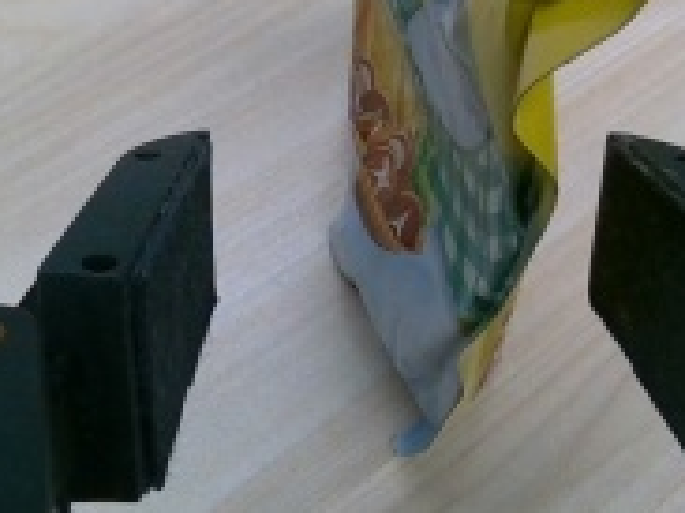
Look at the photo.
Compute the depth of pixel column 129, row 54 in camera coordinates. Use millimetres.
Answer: 213
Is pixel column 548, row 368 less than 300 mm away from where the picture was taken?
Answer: Yep.
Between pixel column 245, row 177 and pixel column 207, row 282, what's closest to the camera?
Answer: pixel column 207, row 282
